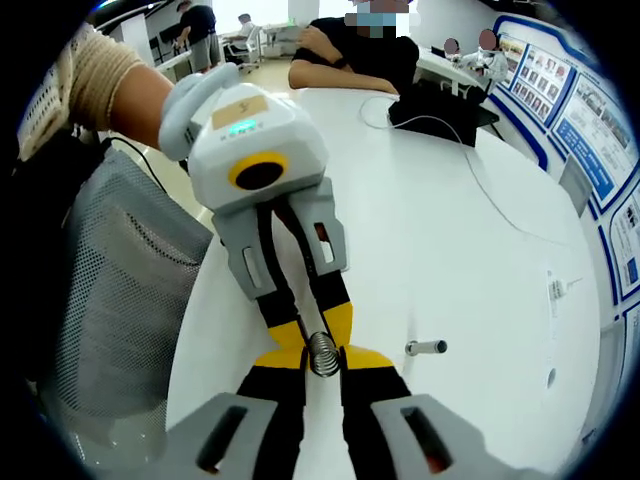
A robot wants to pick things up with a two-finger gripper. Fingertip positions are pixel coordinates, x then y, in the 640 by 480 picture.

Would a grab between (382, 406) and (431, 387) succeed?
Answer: No

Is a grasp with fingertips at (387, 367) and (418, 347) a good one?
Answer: No

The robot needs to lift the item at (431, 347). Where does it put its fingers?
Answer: [[397, 355], [447, 341]]

